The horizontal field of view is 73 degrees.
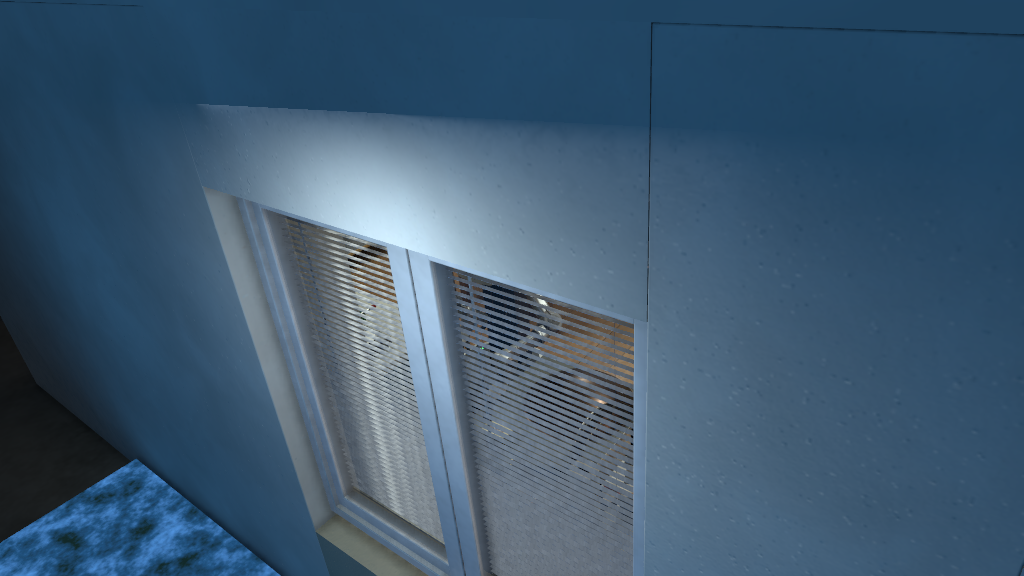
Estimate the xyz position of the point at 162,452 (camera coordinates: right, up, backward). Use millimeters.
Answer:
(-1709, -804, -3370)

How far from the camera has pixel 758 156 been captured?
858 millimetres

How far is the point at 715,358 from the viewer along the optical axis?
1037 mm

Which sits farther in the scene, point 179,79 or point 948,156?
point 179,79

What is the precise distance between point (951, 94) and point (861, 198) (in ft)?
0.468

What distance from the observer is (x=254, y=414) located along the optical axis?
2.353 metres

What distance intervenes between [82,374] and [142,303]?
4.976 ft

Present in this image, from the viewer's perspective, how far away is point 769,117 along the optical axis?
2.717 ft

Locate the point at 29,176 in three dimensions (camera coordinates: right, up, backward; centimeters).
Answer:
(-191.2, 44.2, -273.1)

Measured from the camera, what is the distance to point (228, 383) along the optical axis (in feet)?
7.796

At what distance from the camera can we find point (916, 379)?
33.82 inches

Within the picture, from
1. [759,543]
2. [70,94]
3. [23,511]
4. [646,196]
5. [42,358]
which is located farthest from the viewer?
[42,358]

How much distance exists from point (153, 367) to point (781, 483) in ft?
8.506

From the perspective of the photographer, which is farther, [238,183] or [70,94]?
[70,94]

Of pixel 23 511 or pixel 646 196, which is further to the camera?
pixel 23 511

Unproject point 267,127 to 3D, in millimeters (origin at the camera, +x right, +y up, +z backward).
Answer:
(-538, 353, -1515)

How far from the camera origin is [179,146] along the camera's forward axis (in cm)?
181.6

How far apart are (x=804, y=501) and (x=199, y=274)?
1.797 meters

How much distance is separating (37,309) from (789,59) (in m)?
4.070

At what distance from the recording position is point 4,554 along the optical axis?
3.237 metres

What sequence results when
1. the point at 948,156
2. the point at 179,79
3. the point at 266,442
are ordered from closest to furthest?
the point at 948,156 < the point at 179,79 < the point at 266,442

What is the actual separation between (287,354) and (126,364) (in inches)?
53.69

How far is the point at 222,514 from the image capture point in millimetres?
3189
